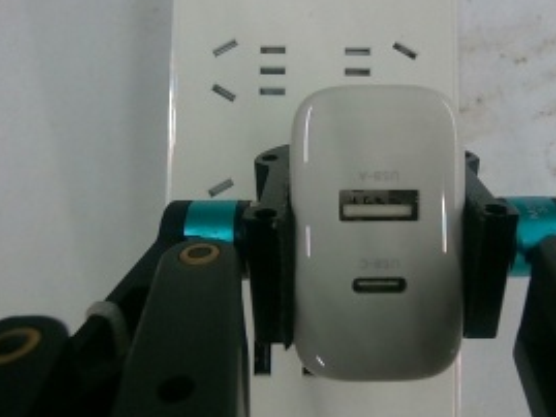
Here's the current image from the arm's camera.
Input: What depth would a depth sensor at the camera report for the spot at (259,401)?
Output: ~12.8cm
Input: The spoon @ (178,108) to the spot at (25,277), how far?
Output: Not found
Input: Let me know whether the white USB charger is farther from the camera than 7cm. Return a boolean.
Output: True
